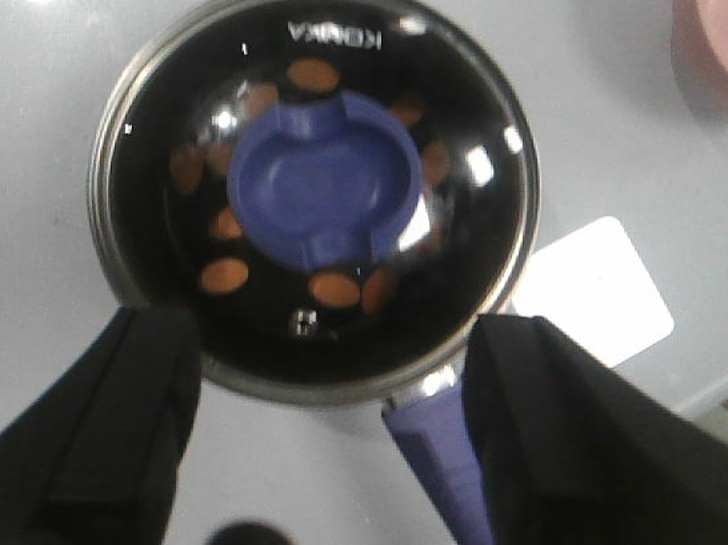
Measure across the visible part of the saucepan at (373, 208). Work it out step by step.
Real size ≈ 16.1 cm
Edges: (249, 394), (480, 49)
Size in pixels = √((480 - 249)² + (394 - 49)²) = 415 px
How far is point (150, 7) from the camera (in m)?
0.339
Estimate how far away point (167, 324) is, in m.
0.105
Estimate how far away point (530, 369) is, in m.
0.098
